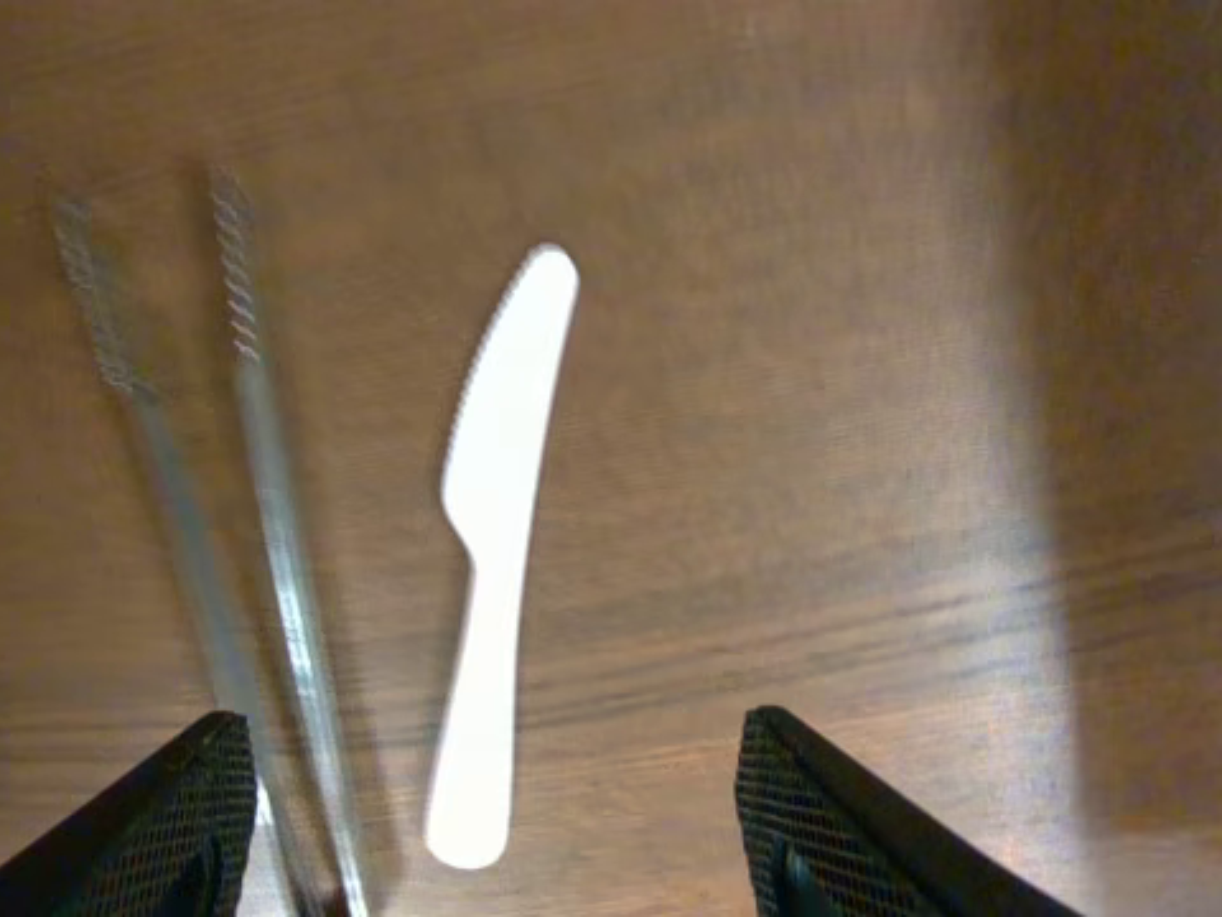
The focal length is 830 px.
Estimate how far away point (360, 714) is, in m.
0.238
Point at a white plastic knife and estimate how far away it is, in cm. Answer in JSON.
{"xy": [495, 447], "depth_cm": 21.8}
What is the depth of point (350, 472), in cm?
22.3
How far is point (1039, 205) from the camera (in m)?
0.196
